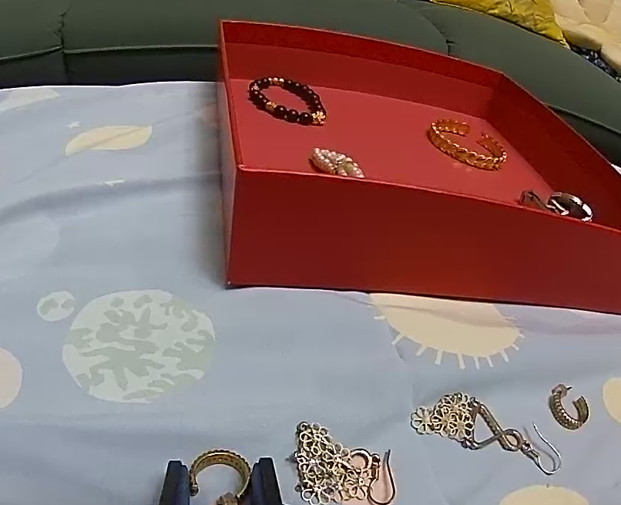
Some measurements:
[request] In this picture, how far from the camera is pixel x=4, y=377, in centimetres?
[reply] 12.6
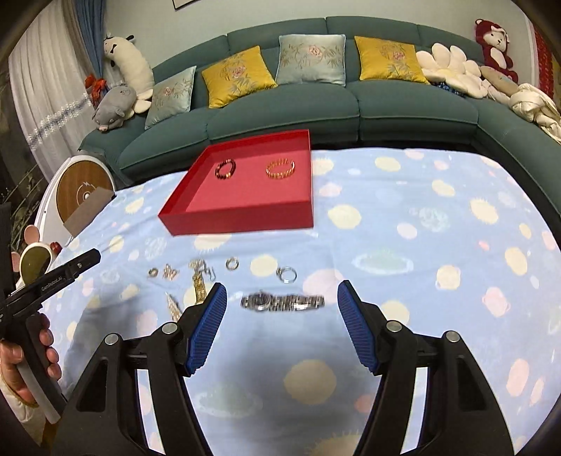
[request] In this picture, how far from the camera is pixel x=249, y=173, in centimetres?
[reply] 42.8
